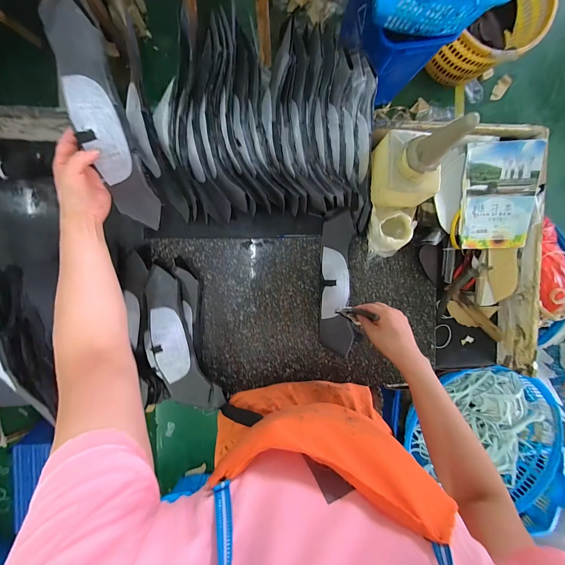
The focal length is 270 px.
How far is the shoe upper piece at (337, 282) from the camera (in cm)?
59.7
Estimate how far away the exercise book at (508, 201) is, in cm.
56.9
